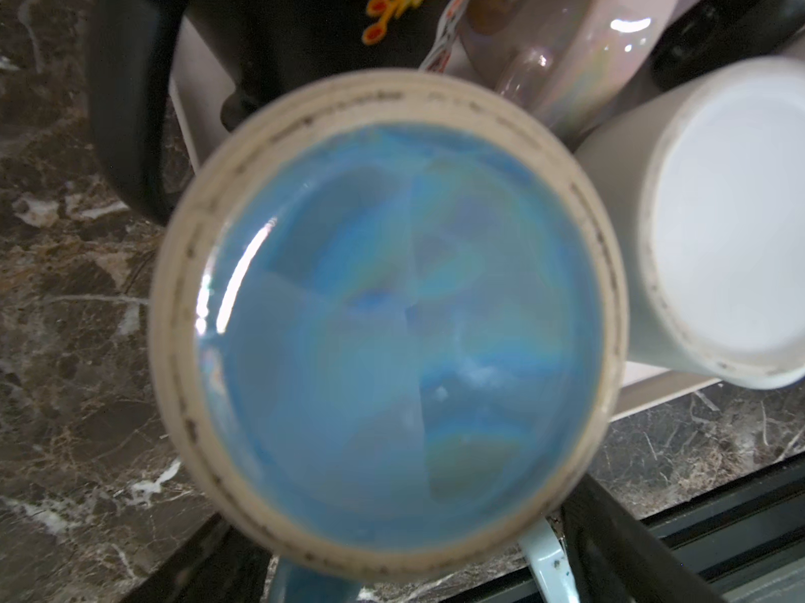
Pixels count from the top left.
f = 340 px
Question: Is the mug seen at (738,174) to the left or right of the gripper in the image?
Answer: Right.

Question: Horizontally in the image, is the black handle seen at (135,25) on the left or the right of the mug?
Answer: Left.

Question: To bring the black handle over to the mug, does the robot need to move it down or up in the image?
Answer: Down.

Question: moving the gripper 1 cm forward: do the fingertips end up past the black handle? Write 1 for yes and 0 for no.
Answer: 0

